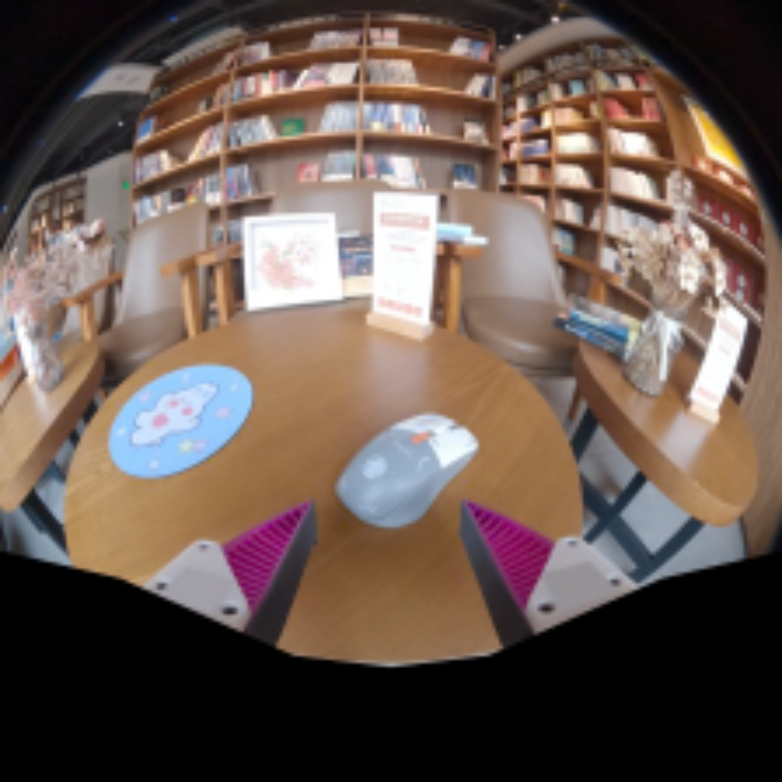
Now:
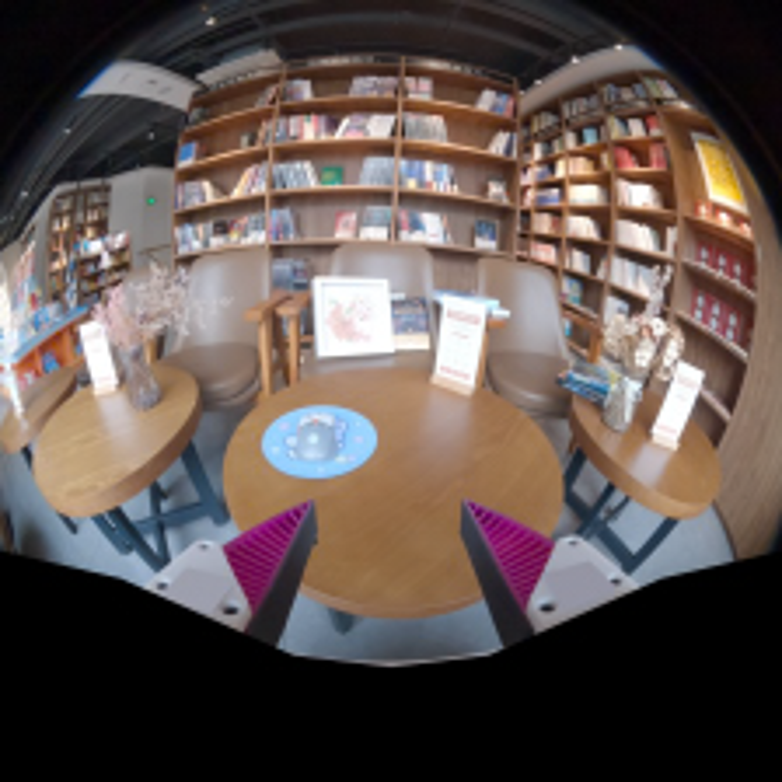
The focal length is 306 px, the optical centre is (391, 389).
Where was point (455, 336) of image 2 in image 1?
[396, 252]
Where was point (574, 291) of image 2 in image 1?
[566, 243]
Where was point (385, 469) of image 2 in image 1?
[244, 465]
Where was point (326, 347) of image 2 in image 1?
[258, 297]
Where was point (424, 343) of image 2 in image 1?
hidden
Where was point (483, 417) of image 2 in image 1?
[440, 370]
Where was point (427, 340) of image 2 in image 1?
hidden
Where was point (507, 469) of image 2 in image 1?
[475, 465]
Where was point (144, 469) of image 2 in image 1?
[32, 457]
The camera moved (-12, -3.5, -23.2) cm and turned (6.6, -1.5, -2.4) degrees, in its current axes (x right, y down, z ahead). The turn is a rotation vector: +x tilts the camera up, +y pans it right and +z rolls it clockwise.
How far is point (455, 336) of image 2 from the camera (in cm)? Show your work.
In image 1: (396, 252)
Lens distortion: too large to triangulate
Estimated depth ~ 67.3 cm
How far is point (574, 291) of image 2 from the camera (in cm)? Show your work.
In image 1: (566, 243)
Lens distortion: too large to triangulate
Estimated depth ~ 271.4 cm
